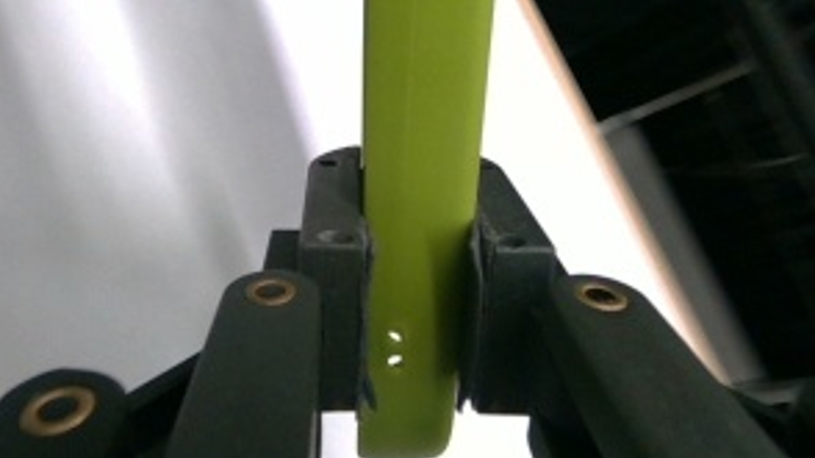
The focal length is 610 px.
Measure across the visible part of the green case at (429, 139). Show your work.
Actual size ≈ 1.5 cm
Edge pixels: (364, 138), (478, 141)
Size in pixels = √((478 - 364)² + (141 - 138)²) = 114 px
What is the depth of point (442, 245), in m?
0.082
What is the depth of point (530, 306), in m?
0.074
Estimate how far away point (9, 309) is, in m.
0.121
